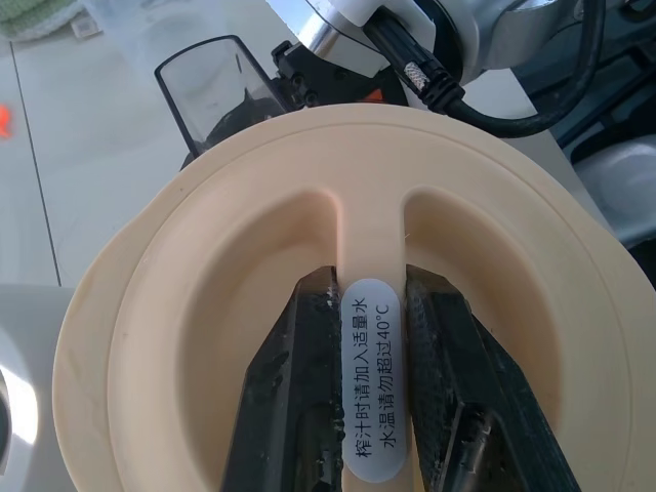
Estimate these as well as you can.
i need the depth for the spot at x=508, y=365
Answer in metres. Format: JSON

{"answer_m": 0.065}

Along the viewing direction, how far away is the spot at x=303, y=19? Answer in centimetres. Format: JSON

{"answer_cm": 12.8}

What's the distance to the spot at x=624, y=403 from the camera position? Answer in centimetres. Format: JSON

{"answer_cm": 8.4}

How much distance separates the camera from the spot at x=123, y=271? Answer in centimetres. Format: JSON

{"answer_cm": 9.7}

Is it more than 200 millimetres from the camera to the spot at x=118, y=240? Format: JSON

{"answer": false}

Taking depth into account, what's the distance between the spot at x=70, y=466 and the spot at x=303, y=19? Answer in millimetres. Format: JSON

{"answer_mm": 135}

